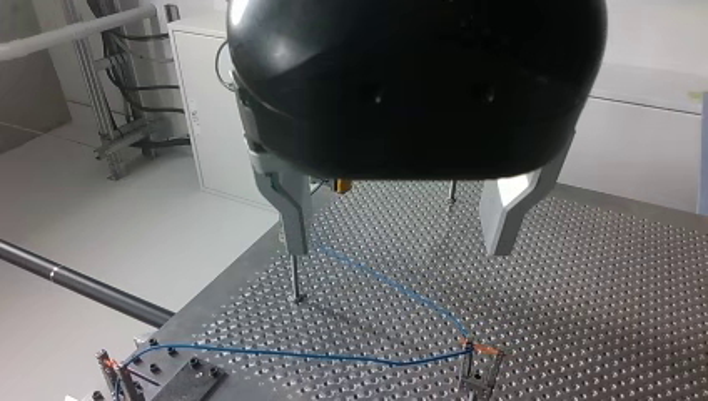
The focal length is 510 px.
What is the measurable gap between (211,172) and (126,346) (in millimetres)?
842

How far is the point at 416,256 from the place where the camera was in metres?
0.820

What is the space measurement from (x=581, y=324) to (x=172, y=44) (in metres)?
1.737

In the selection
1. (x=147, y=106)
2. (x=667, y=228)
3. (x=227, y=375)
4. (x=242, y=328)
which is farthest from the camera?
(x=147, y=106)

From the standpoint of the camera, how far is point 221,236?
199.3 cm

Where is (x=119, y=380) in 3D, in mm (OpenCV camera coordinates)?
(-216, 152, 462)

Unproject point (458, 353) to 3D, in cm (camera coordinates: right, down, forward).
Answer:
(12.8, 18.2, 65.3)

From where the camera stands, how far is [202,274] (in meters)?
1.810

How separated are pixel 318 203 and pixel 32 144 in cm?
233.1

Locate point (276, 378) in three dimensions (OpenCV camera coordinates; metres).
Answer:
(-0.100, 0.203, 0.620)

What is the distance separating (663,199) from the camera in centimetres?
131.2

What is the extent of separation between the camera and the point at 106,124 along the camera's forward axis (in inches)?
88.30

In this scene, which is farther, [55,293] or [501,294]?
[55,293]

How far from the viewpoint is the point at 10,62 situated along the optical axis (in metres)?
2.460

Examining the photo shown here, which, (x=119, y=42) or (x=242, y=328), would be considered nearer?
(x=242, y=328)

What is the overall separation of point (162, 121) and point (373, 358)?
6.984 feet

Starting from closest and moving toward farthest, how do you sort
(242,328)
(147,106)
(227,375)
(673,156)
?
1. (227,375)
2. (242,328)
3. (673,156)
4. (147,106)

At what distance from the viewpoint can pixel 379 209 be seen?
93.3cm

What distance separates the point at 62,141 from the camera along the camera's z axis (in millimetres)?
2655

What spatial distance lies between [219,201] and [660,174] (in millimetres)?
1644

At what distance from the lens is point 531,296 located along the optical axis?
74.8cm

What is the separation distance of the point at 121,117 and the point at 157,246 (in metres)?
0.795

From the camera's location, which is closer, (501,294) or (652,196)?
(501,294)
